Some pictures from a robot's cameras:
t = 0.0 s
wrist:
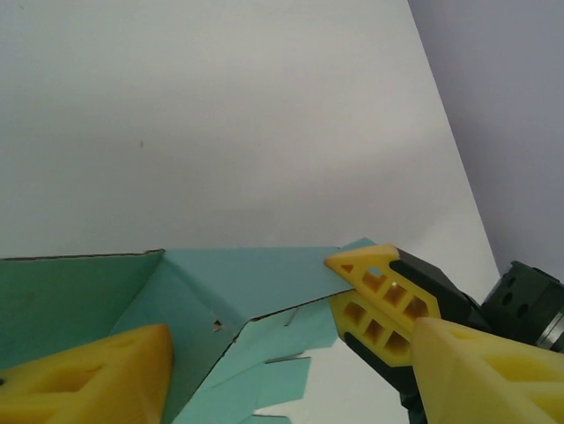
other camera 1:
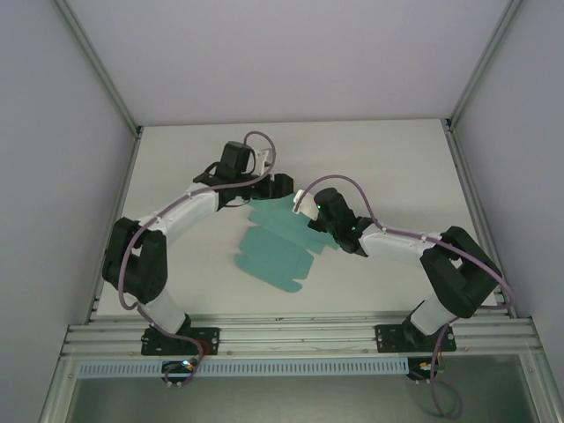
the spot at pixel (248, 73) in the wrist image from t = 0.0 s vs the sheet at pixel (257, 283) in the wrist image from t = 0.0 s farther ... the spot at pixel (248, 73) in the wrist image from t = 0.0 s
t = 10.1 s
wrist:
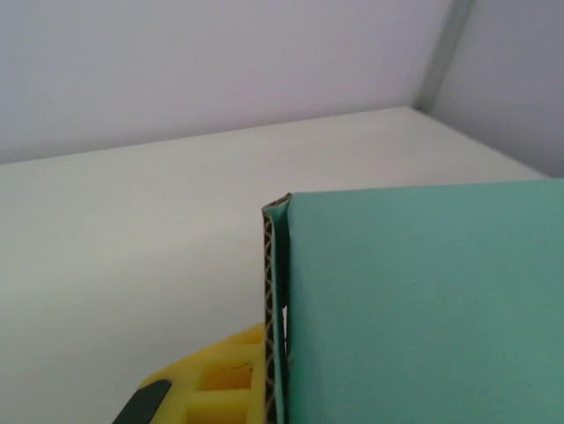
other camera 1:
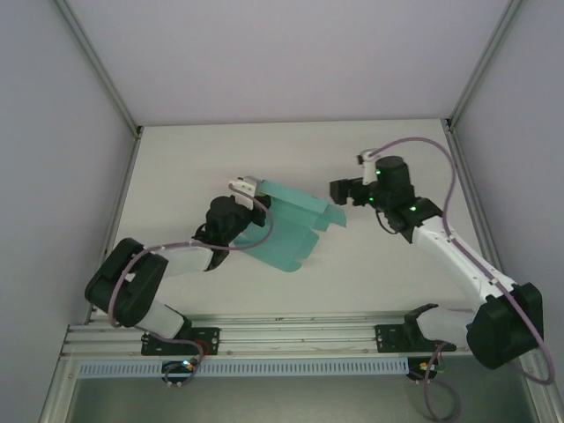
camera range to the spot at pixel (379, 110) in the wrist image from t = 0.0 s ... 47 cm
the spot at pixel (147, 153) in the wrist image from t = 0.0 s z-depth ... 24 cm
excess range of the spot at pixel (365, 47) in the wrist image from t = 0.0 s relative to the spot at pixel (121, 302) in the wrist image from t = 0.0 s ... 37 cm
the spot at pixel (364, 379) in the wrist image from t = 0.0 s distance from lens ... 35 cm
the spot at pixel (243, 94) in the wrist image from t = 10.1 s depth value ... 55 cm
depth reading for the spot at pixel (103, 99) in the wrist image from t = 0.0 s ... 23 cm
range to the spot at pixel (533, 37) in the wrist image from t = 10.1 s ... 59 cm
